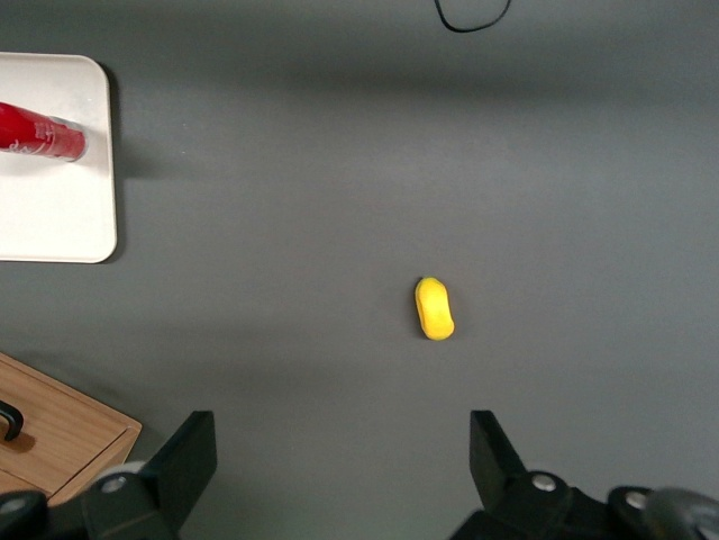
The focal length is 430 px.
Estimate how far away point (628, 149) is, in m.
0.59
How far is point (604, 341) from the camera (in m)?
0.63
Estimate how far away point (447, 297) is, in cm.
57.7
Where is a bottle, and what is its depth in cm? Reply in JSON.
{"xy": [41, 133], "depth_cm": 49.4}
